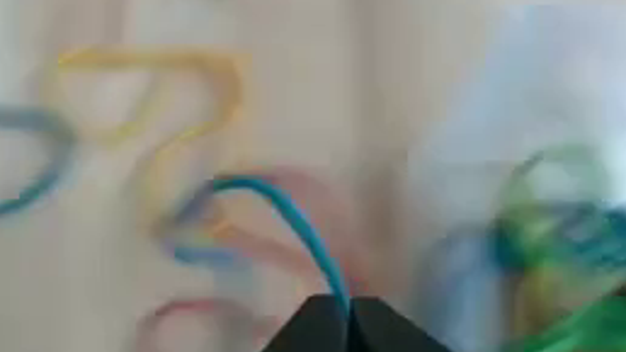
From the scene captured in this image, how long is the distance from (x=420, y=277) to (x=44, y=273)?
0.133m

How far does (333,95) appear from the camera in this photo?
0.320m

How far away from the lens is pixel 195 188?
0.276 meters

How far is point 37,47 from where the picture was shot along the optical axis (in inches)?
10.91

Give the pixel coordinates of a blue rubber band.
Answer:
[306,226]

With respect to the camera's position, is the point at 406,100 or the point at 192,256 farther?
the point at 406,100

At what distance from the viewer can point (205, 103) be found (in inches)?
11.57

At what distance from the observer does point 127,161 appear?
270mm

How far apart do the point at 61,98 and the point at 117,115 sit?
20 millimetres

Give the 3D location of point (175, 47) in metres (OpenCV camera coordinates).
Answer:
(-0.052, -0.048, 0.301)

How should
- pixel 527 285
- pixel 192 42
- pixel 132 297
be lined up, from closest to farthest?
pixel 132 297
pixel 527 285
pixel 192 42

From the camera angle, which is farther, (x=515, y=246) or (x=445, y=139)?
(x=445, y=139)

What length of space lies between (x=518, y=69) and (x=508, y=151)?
1.90 inches

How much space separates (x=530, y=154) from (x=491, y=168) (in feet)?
0.081

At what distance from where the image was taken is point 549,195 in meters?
0.341

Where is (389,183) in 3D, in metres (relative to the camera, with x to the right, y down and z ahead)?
(0.030, 0.003, 0.310)

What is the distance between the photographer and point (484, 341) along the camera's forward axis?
27.9 centimetres

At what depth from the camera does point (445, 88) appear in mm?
346
